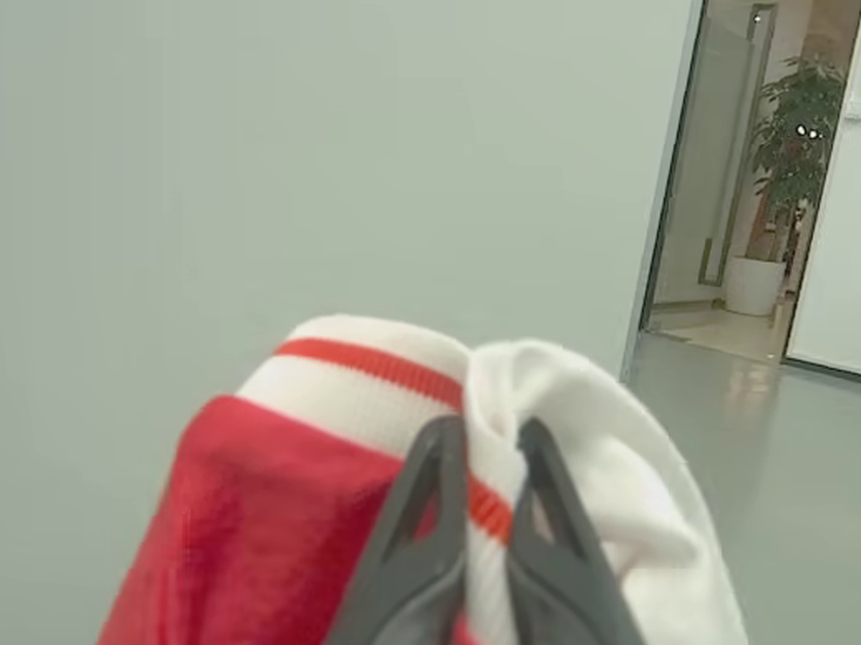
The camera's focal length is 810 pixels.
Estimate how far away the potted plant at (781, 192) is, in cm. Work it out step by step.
Physical size ~ 134.2 cm
Edges: (757, 314), (809, 61)
Size in the image = sqrt((809 - 757)**2 + (314 - 61)**2) = 258 px
Distance = focal length * physical size / size in the image = 810 * 134.2 / 258 = 421.3 cm
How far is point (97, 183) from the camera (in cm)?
55.4
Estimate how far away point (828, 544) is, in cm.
201.0
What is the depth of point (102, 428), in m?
0.605
